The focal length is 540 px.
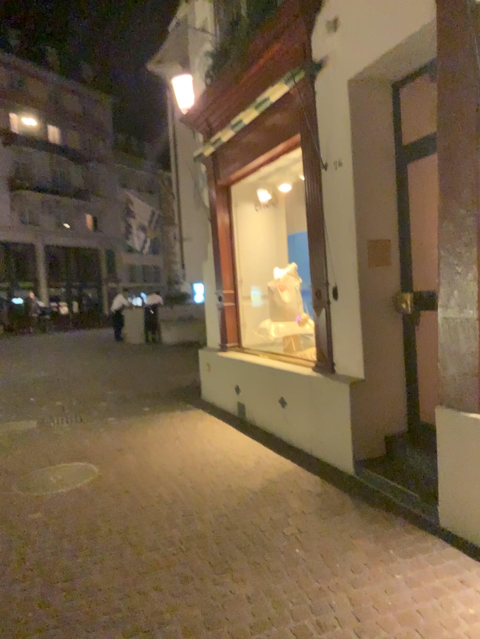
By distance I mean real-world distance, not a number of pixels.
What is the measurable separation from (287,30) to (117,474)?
3.95 m

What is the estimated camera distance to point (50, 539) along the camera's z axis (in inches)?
135

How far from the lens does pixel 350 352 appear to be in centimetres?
404

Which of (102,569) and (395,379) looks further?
(395,379)

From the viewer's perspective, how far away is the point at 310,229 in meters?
4.50

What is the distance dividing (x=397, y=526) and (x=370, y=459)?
85 cm

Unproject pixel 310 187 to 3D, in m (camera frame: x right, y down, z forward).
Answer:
(0.59, -1.04, 4.42)

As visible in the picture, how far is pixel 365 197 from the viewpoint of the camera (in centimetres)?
397

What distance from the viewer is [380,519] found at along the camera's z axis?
3.27 metres

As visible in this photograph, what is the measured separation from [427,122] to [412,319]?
1494 mm

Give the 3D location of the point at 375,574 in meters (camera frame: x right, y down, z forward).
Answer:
(0.68, 1.31, 2.68)

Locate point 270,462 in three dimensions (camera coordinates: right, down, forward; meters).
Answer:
(0.26, 1.26, 4.52)

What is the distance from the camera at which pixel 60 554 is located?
127 inches

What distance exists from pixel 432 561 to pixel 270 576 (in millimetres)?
835

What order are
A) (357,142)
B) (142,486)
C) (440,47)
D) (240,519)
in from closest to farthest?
(440,47), (240,519), (357,142), (142,486)

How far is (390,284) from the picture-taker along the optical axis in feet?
13.4

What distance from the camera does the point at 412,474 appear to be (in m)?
3.67

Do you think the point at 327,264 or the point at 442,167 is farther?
the point at 327,264

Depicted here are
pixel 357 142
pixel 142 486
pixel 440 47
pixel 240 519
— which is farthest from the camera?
pixel 142 486

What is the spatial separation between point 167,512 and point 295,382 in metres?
1.69

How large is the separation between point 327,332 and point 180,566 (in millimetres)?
2230

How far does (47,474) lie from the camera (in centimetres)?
469

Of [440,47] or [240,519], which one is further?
[240,519]
